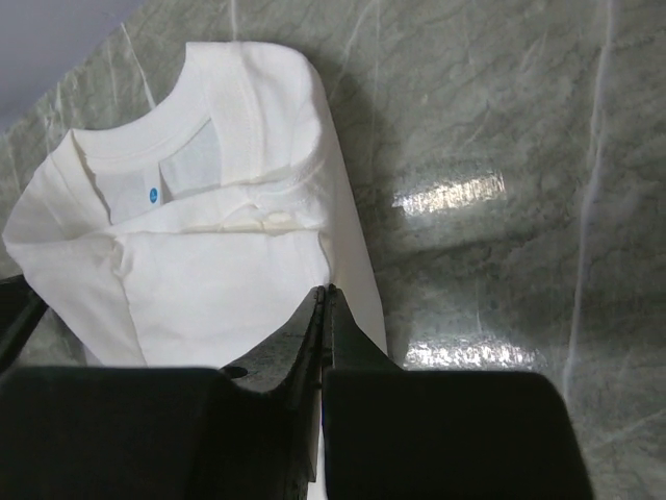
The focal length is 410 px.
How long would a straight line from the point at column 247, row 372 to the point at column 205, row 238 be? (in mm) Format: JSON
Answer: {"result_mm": 143}
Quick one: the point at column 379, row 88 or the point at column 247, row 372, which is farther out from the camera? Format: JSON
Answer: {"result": "point at column 379, row 88"}
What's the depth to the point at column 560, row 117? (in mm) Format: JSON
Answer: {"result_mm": 127}
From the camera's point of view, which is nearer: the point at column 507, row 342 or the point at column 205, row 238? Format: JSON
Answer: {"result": "point at column 507, row 342"}
